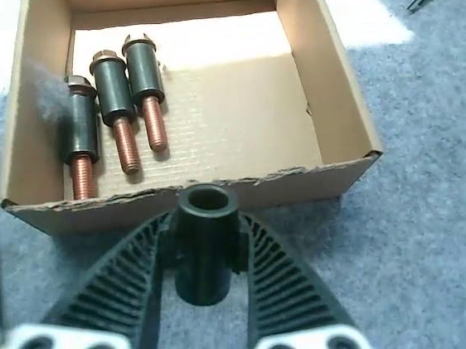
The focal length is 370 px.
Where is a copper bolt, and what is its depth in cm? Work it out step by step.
Pixel: (125, 139)
Endpoints: (119, 117), (133, 173)
Span in the image = √((133 - 119)² + (173 - 117)²) = 58 px
Physical span ≈ 3.2 cm
Distance from the camera = focal length × physical span / span in the image = 370 × 3.2 / 58 = 20.4 cm
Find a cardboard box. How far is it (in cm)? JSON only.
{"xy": [267, 116], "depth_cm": 22.1}
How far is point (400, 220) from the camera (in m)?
0.196
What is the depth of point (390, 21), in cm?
26.4
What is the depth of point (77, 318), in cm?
7.9
